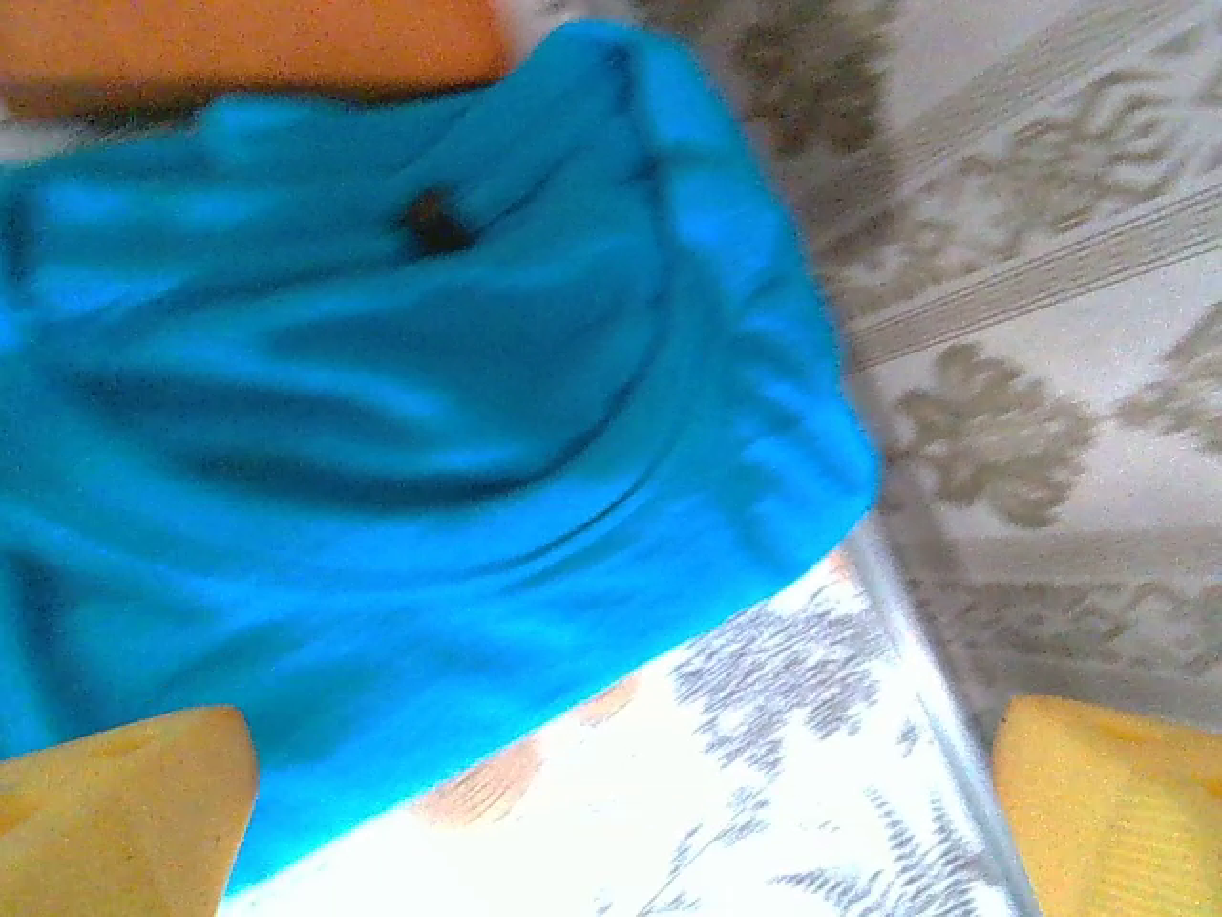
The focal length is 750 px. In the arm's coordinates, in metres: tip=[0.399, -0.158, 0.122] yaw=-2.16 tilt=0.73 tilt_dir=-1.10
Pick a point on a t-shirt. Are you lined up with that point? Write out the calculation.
T-shirt: pixel (384, 440)
Going straight down, the gripper lands at: (485, 685)
Gap right in the picture ≈ -0.024 m
Gap up in the picture ≈ 0.049 m
Picture right, in the arm's axes = (cos(yaw), sin(yaw)) = (cos(-2.16), sin(-2.16)) = (-0.556, -0.831)
Picture up, in the arm's axes = (-sin(yaw), cos(yaw)) = (0.831, -0.556)
Move = gap right × picture right + gap up × picture up = -0.024 × (-0.556, -0.831) + 0.049 × (0.831, -0.556) = (0.054, -0.007) m
Goal = tip + move = (0.399, -0.158) + (0.054, -0.007) = (0.453, -0.165) m
Length of the move = √(0.054² + (-0.007)²) = 0.054 m
Lined up (within 0.02 m)? 0.054 ≥ 0.02, so no
